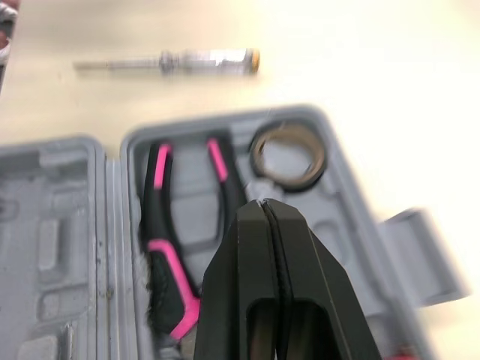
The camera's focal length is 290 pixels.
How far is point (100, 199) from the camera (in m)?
0.142
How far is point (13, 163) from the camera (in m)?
0.155
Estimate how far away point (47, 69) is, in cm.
20.8
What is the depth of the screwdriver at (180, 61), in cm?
21.2
